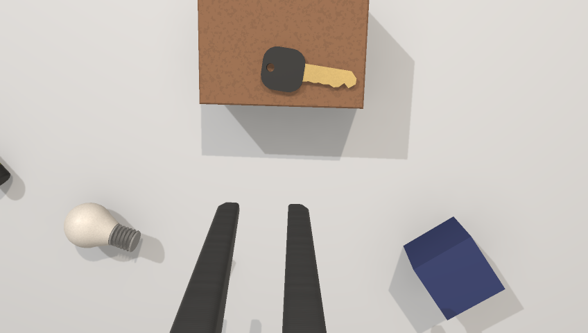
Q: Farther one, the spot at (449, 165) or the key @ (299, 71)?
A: the spot at (449, 165)
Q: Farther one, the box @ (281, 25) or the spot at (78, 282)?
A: the spot at (78, 282)
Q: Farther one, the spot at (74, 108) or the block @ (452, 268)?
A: the spot at (74, 108)
